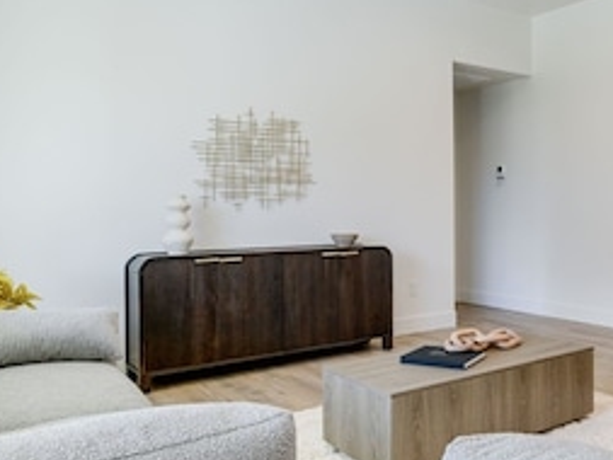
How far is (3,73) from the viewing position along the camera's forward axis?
3.99 m

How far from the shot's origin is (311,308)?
433cm

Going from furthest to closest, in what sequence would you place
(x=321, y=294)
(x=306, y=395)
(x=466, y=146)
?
(x=466, y=146) > (x=321, y=294) > (x=306, y=395)

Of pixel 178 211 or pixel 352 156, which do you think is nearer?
pixel 178 211

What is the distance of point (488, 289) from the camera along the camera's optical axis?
650 centimetres

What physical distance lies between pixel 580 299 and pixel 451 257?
4.08 feet

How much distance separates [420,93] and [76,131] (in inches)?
99.3

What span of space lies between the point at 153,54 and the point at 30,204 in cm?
113

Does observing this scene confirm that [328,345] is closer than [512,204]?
Yes

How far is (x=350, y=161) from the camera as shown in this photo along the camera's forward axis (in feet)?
16.1

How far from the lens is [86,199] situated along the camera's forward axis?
163 inches

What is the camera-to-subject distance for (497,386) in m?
2.46

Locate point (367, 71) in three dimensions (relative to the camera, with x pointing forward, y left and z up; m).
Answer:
(4.94, -0.51, 1.24)

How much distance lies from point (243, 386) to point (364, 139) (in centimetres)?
208

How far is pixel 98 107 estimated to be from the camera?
416cm

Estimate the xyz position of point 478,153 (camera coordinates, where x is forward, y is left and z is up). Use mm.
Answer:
(6599, -1880, 829)

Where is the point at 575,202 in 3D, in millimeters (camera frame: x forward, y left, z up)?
(5337, -2439, 252)

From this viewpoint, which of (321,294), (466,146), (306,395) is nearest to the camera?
(306,395)

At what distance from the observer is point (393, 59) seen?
16.6 ft

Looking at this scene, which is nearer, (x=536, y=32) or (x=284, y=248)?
(x=284, y=248)

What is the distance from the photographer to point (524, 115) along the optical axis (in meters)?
5.89

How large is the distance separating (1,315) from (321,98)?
9.02 feet

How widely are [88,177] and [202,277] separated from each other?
87cm
